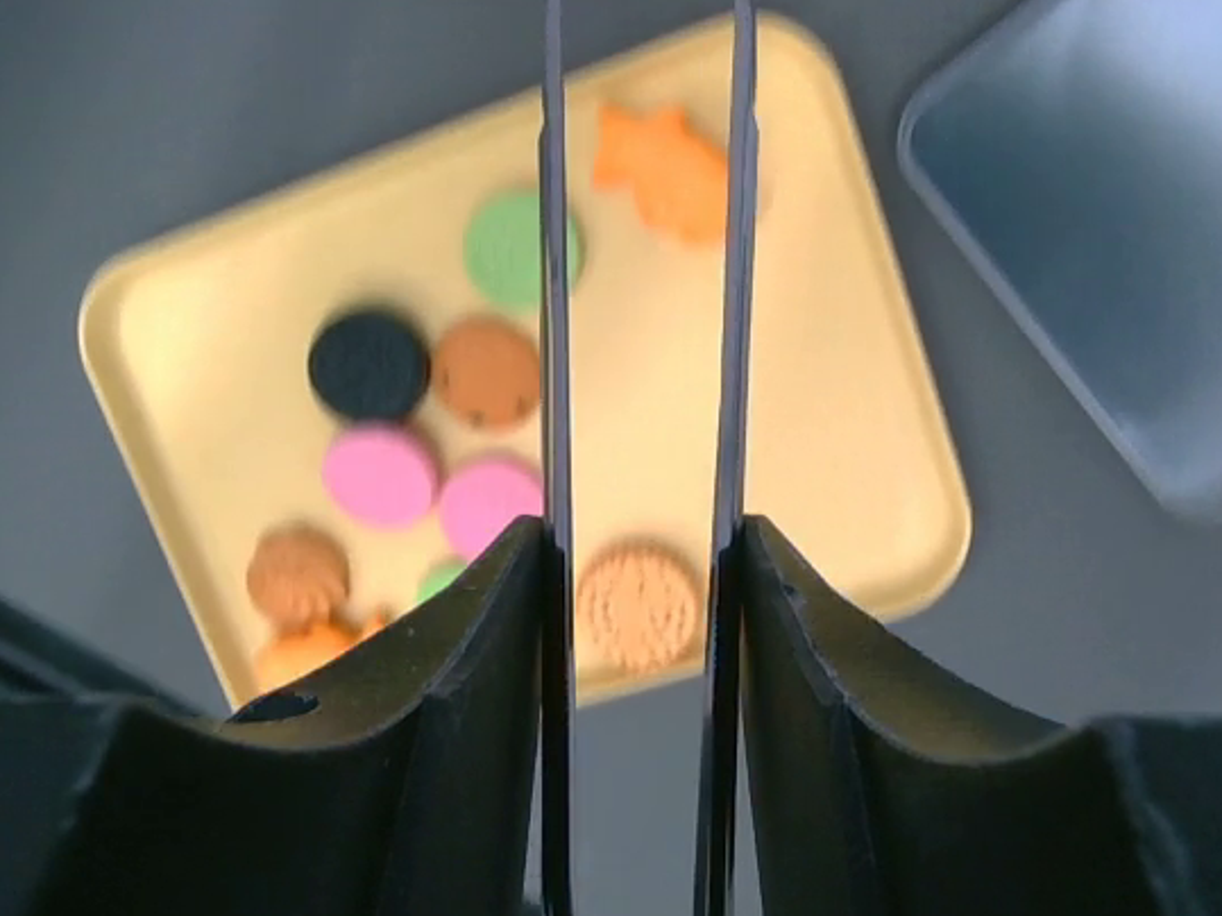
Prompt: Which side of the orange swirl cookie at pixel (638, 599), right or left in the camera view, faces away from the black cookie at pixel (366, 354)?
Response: right

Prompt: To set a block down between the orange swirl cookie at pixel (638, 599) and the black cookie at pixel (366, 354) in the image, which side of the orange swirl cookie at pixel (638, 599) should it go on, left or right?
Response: left

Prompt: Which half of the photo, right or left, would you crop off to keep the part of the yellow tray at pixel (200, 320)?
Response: right

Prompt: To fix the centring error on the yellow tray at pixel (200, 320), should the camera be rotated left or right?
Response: left

